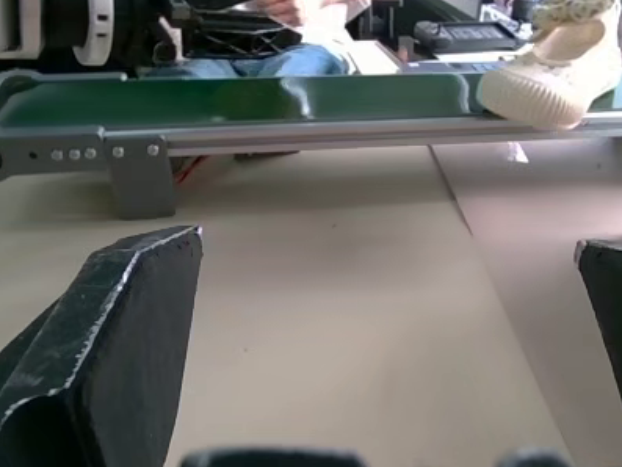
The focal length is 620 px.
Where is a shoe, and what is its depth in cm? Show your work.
Location: (547, 88)
Endpoints: (514, 119), (619, 5)
Span in pixels = √((619 − 514)² + (119 − 5)²) = 155 px
Real span ≈ 10.0 cm
Depth = focal length × real span ÷ span in pixels = 620 × 10.0 ÷ 155 = 40.0 cm
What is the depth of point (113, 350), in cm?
6.4
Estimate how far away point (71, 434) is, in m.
0.058
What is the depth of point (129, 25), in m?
0.358
